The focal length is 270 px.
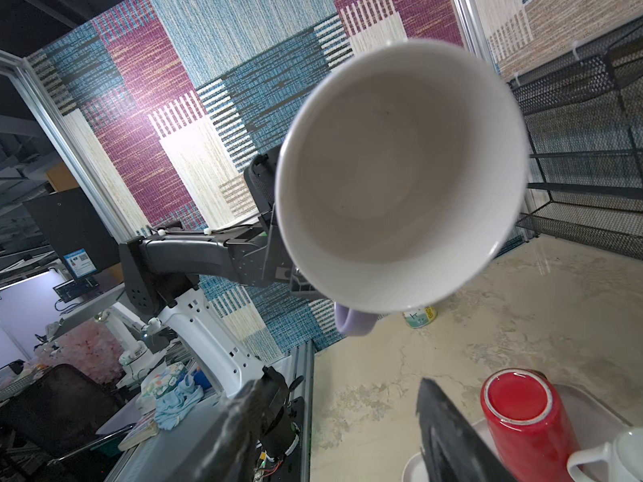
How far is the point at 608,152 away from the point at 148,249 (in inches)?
33.10

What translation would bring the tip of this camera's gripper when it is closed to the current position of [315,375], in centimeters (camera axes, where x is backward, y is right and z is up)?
(-59.0, -2.0, -26.6)

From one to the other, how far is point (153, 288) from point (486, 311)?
66.0 cm

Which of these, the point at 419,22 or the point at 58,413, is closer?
the point at 419,22

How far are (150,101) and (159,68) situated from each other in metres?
0.076

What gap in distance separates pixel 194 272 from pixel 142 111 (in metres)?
0.505

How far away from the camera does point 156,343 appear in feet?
4.254

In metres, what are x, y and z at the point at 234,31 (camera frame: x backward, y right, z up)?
(-0.672, -0.209, 0.475)

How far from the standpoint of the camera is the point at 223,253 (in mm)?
386

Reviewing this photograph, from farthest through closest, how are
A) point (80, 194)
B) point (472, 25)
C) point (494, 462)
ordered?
point (80, 194), point (472, 25), point (494, 462)

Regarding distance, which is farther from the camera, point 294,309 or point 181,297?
point 294,309

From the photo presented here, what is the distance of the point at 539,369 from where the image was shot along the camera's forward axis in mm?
408

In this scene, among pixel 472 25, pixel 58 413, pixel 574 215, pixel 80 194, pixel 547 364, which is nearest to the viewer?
pixel 547 364

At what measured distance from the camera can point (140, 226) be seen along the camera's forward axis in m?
0.770

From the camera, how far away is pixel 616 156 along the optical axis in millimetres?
468

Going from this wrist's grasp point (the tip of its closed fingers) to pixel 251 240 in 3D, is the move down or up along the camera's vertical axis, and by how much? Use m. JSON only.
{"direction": "up", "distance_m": 0.050}

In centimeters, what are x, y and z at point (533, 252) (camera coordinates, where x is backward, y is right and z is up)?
(-66.7, 55.3, -2.7)

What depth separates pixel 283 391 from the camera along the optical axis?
0.523 meters

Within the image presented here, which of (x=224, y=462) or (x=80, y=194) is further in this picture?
(x=80, y=194)

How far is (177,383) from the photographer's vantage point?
3.016 ft

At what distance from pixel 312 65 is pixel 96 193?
0.623 meters

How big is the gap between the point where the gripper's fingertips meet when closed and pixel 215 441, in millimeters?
42

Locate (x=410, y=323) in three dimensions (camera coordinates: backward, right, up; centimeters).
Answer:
(-65.3, 22.2, -18.8)

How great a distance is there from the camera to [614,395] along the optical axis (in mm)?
327

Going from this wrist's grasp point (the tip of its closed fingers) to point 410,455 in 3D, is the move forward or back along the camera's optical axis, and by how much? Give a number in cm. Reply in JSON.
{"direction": "forward", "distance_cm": 30.5}

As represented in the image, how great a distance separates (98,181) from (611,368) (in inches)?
43.15

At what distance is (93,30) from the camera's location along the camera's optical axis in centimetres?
66.7
